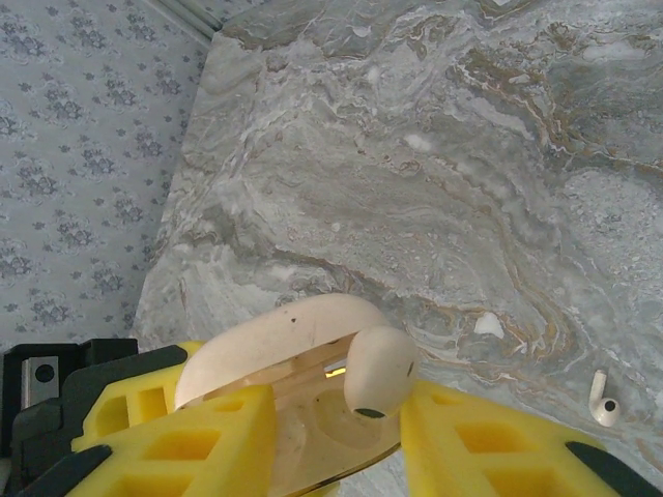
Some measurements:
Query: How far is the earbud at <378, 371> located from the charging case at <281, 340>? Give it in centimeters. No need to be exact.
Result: approximately 2cm
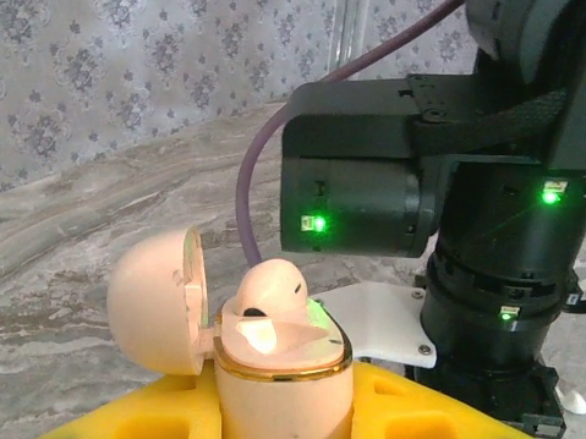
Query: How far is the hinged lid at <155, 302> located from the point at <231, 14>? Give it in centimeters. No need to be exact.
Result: approximately 67cm
